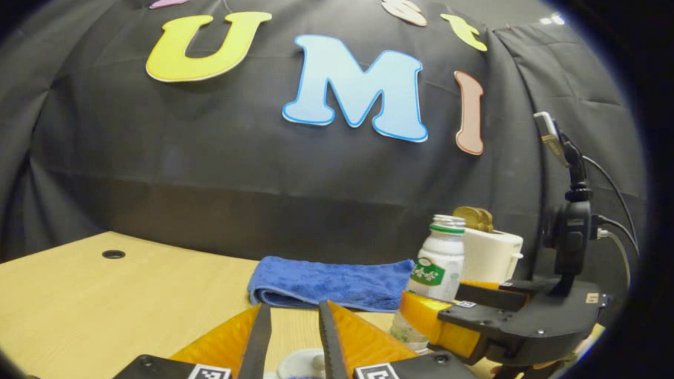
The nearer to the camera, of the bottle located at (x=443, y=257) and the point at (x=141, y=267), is the bottle located at (x=443, y=257).
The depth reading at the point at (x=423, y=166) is 25.2 inches.
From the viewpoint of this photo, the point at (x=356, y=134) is 23.4 inches away.
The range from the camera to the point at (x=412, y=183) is 24.9 inches.
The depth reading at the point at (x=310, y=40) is 22.4 inches.
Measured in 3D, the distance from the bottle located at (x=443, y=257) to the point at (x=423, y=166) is 18.1 inches.
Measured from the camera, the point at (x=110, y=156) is 16.0 inches away.
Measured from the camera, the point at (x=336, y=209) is 23.1 inches away.
